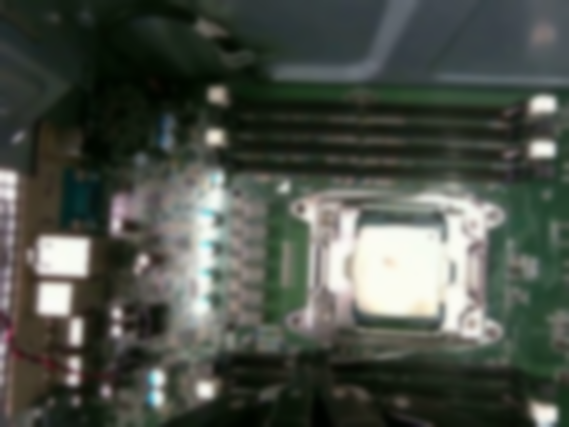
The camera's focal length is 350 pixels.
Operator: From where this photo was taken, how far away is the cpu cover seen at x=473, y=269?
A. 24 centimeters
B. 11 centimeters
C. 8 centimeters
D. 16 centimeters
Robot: D. 16 centimeters
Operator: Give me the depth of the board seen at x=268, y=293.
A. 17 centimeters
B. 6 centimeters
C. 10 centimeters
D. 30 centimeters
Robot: A. 17 centimeters
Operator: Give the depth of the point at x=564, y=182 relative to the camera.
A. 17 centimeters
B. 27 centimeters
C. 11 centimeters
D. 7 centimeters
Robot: A. 17 centimeters
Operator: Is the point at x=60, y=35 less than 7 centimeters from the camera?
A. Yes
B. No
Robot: B. No
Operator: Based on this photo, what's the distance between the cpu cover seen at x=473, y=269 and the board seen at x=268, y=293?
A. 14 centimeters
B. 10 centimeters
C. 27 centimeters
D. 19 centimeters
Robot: B. 10 centimeters
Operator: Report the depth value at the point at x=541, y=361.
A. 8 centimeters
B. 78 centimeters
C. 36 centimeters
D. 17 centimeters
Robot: D. 17 centimeters
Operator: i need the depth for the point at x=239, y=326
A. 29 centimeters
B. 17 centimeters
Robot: B. 17 centimeters
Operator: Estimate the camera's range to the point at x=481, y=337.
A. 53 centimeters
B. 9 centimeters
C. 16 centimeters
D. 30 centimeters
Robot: C. 16 centimeters
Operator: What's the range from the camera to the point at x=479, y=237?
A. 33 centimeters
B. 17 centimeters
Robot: B. 17 centimeters
